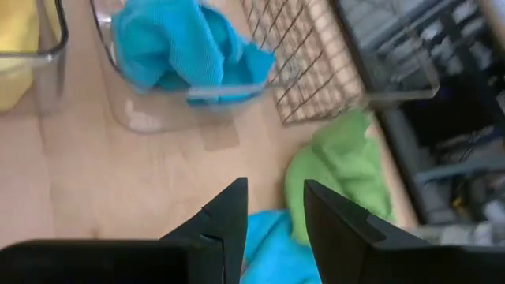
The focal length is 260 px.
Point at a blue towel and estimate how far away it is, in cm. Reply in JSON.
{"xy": [183, 50], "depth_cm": 22.5}
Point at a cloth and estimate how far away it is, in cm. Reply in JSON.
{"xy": [339, 161], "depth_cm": 30.6}
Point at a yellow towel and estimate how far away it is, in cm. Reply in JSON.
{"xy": [13, 22], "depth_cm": 19.1}
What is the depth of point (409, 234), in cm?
6.3
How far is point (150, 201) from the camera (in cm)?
24.2
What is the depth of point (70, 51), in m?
0.25
